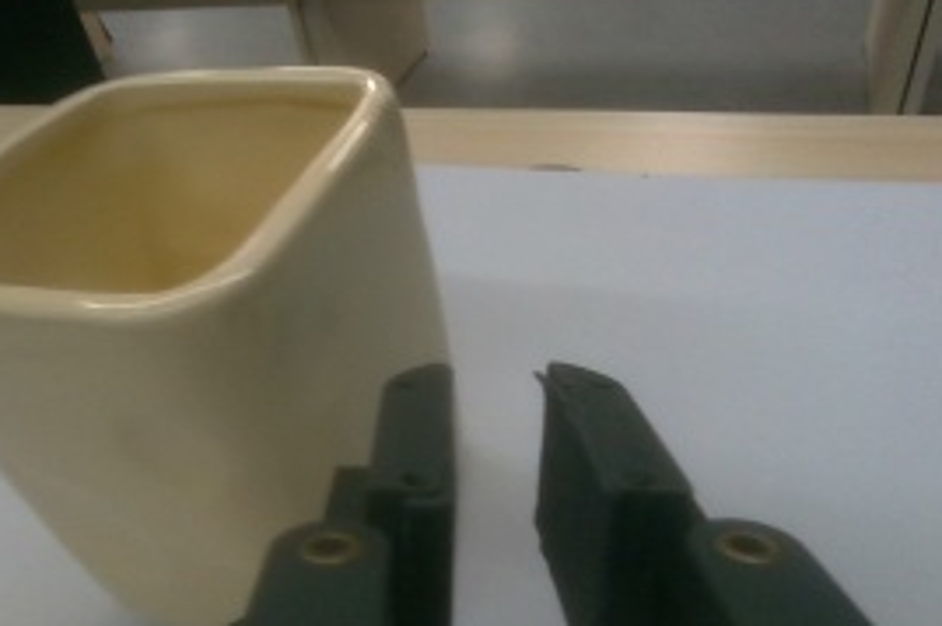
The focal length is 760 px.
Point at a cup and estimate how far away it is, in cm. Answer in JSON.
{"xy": [117, 236], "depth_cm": 18.1}
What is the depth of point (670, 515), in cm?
7.5
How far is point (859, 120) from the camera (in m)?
0.35
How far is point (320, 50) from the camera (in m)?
1.68
